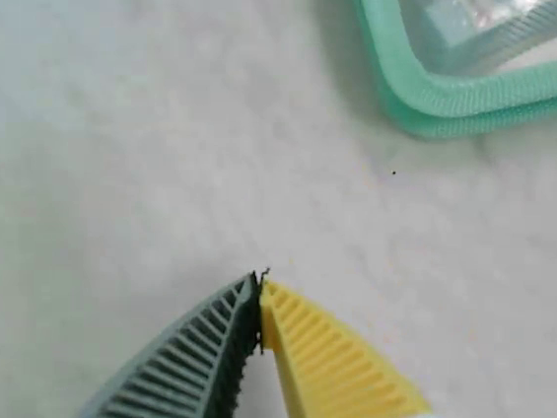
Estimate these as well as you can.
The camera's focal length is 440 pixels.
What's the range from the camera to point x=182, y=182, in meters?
I'd say 0.172 m.
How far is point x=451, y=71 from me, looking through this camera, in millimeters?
158 mm, roughly.
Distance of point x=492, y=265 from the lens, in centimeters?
15.4 cm.
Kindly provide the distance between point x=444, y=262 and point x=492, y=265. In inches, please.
The distance is about 0.7 in.
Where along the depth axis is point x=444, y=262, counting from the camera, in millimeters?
Around 155 mm.
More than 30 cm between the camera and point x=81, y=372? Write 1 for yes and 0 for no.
0
